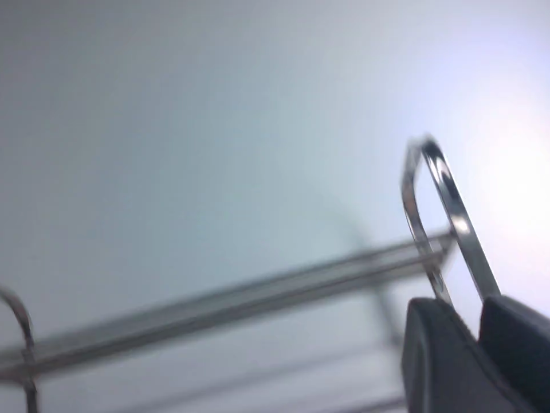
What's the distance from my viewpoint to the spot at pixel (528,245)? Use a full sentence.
Looking through the camera, the spot at pixel (528,245) is about 920 mm away.

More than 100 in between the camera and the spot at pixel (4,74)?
No.

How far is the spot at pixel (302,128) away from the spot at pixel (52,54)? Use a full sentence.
A straight line from the spot at pixel (302,128) to the spot at pixel (52,54) would be 626 mm long.

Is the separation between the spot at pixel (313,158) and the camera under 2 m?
Yes.

